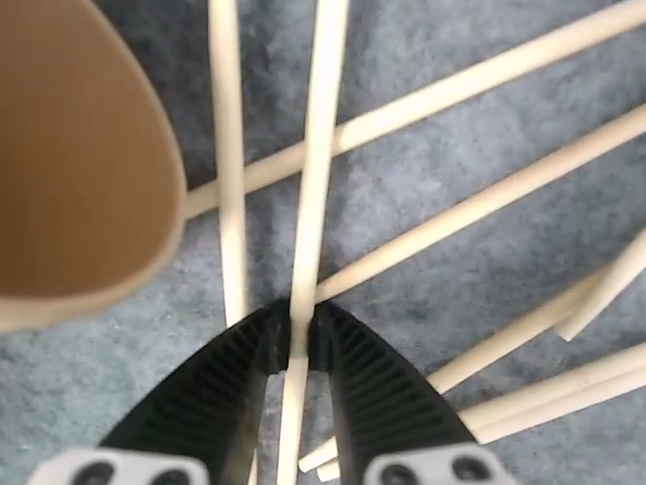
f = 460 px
Relative to the camera, the surface at (494, 225) sits at a depth of 13 cm.
The photo places the surface at (393, 126) at a depth of 11 cm.
Weighing the surface at (413, 400) against the surface at (476, 286) for camera distance, the nearer is the surface at (413, 400).
The depth of the surface at (378, 129) is 12 cm.
The distance from the camera to the surface at (392, 128) is 12 cm.
The camera depth at the surface at (341, 33) is 10 cm.
A string stretched from the surface at (413, 400) to the surface at (378, 129) would measure 6 cm.
